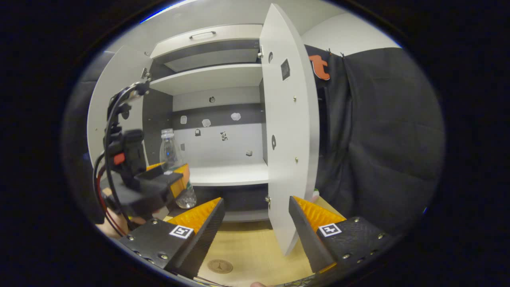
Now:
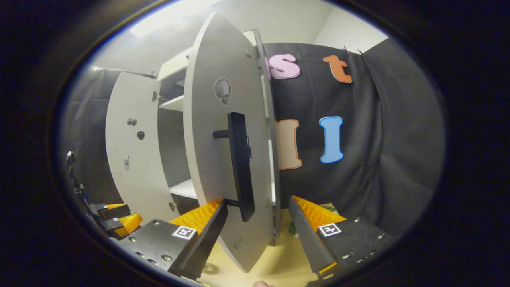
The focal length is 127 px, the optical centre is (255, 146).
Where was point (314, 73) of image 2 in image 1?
hidden
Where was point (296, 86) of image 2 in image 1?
hidden
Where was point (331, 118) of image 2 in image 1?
hidden
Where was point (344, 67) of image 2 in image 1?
[325, 66]
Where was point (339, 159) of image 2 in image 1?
hidden
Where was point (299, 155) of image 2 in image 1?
hidden
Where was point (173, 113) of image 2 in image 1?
[157, 93]
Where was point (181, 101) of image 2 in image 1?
[172, 79]
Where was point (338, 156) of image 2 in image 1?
hidden
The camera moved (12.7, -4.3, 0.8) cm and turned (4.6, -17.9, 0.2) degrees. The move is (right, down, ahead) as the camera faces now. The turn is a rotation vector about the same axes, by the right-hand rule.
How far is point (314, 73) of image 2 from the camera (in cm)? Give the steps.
Same point in image 1: hidden, so can't triangulate
Depth: about 57.6 cm
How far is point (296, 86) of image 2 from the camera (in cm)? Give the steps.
Same point in image 1: hidden, so can't triangulate
Depth: about 61.0 cm
